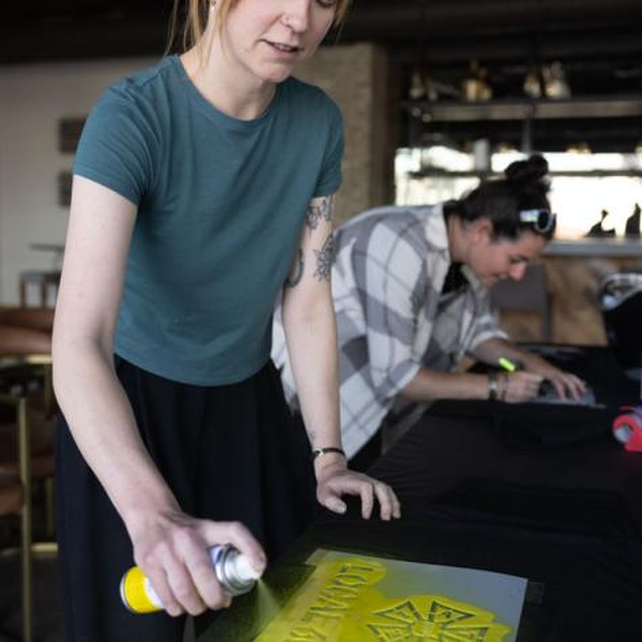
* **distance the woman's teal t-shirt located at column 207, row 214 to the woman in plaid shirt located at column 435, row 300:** 1.19 meters
